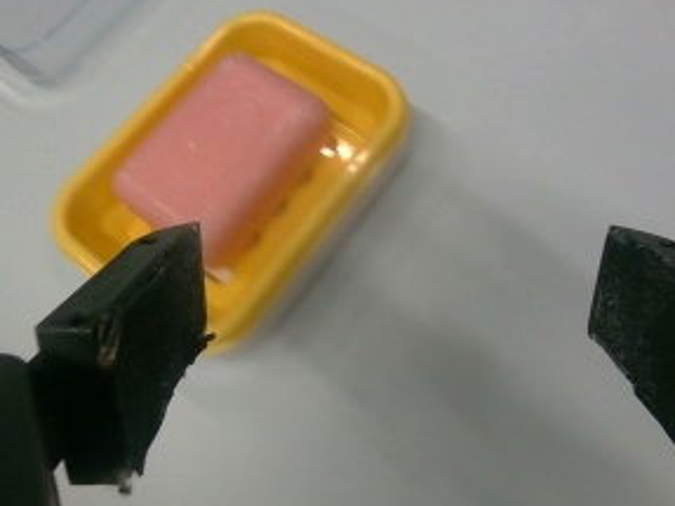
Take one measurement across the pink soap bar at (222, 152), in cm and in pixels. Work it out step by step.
Physical size ≈ 5.6 cm
Endpoints: (170, 111), (283, 199)
Apparent size = √((283 - 170)² + (199 - 111)²) = 143 px
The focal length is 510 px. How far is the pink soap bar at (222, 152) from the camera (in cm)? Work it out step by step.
Depth = focal length · physical size / apparent size = 510 · 5.6 / 143 = 20.0 cm
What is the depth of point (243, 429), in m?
0.193
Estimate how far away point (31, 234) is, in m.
0.230
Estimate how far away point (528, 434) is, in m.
0.185
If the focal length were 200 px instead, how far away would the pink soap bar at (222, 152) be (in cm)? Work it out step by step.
Depth = focal length · physical size / apparent size = 200 · 5.6 / 143 = 7.8 cm
